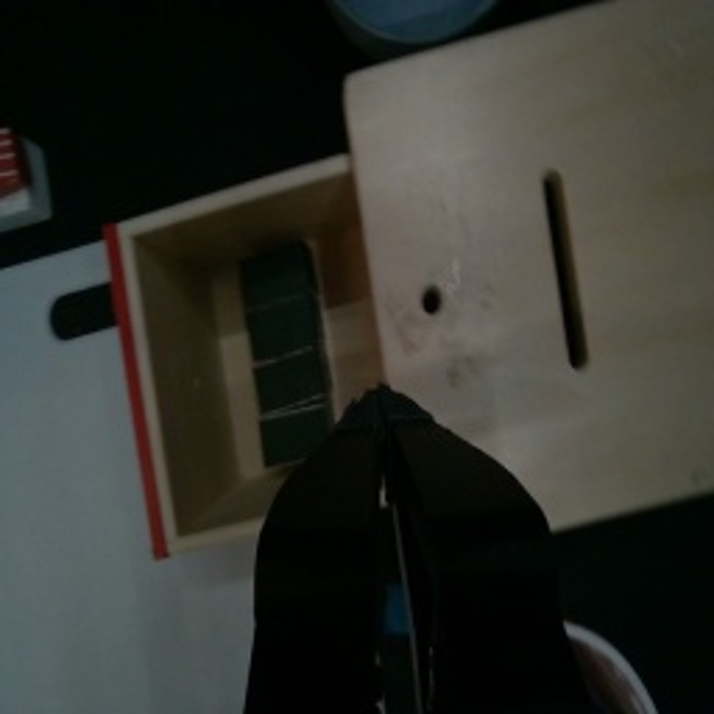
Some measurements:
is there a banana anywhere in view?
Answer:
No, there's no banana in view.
Is the point at column 115, row 614 at less than 5.2 inches from the camera?
Answer:
no
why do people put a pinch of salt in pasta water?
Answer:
It seasons the pasta as it cooks.
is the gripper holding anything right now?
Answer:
No, the jaws look closed with nothing held between them.
Estimate depth: the open drawer seen at column 238, row 350.
Answer:
10.7 inches
From the camera's point of view, is the point at column 631, row 495 or the point at column 29, row 316 farther away?
Answer:
the point at column 29, row 316
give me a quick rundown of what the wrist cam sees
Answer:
A dim view of a dark gripper over a pale wooden box with its red-fronted drawer pulled open and a dark green block-like item inside, with a few other objects partly visible at the edges.
